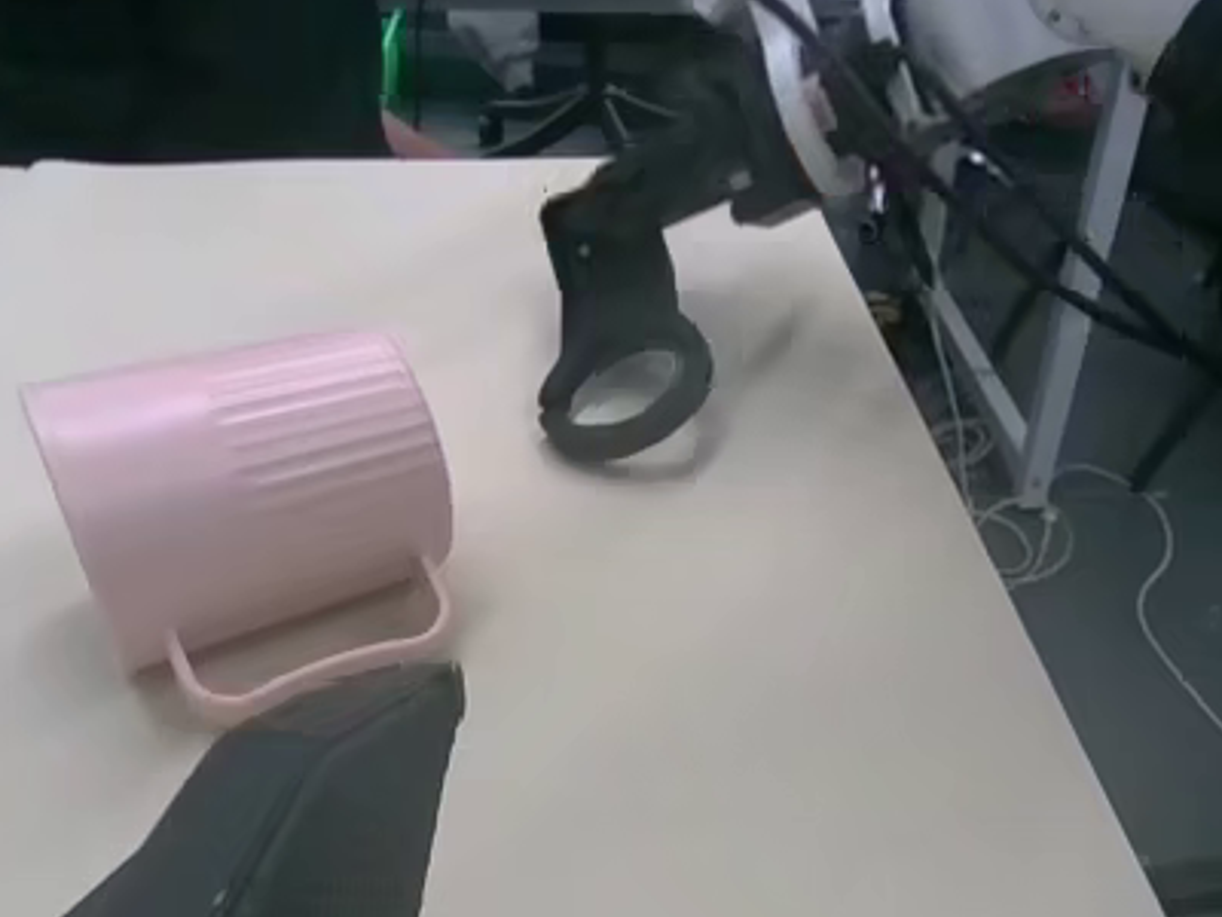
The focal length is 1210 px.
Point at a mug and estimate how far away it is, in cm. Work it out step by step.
Position in the image: (252, 487)
Edges: (82, 571), (442, 451)
Apparent size = √((442 - 82)² + (571 - 451)²) = 379 px
Actual size ≈ 10.2 cm
Depth = focal length · actual size / apparent size = 1210 · 10.2 / 379 = 32.6 cm
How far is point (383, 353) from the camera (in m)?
0.37
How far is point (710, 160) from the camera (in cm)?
45.6
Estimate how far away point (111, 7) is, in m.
0.85
